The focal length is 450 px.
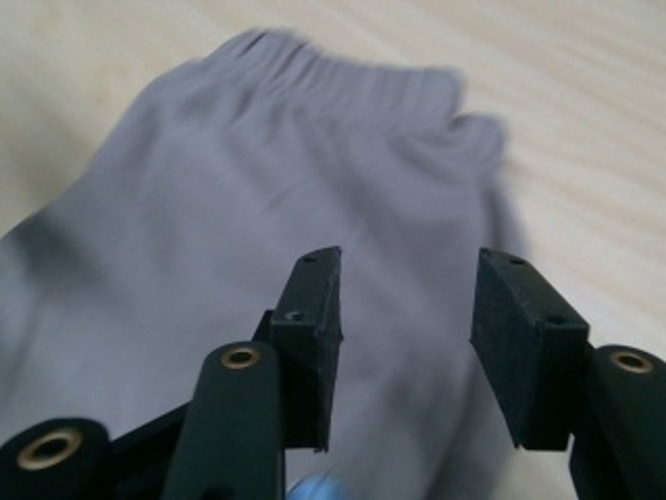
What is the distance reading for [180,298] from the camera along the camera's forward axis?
17.6 cm

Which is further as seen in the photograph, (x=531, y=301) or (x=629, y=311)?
(x=629, y=311)

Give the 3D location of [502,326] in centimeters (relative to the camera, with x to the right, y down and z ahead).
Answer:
(3.2, 1.4, 8.3)

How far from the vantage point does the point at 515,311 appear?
0.253ft

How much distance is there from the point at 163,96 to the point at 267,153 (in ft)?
0.228

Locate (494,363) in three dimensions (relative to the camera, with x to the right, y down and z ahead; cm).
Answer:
(3.2, 2.2, 8.7)

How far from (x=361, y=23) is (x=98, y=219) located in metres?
0.166

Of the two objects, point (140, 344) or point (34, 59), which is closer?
point (140, 344)

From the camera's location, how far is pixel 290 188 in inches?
7.71

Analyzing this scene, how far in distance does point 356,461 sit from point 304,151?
13.0cm

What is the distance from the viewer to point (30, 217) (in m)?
0.203

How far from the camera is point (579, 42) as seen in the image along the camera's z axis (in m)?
0.222

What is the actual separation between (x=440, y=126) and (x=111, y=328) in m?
0.160

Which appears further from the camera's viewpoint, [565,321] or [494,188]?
[494,188]

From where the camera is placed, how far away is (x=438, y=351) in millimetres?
155

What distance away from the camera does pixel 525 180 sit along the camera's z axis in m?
0.185

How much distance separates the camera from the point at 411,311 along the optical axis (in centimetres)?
16.3
